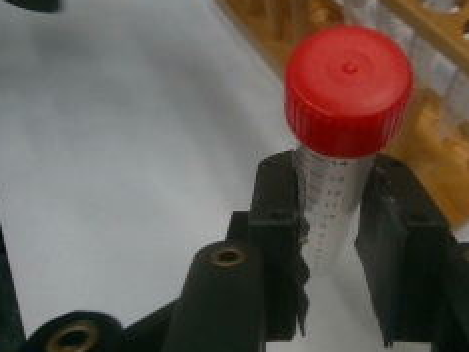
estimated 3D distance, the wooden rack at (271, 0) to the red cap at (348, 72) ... 224 millimetres
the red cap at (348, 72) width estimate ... 15 millimetres
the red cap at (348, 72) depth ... 55 millimetres
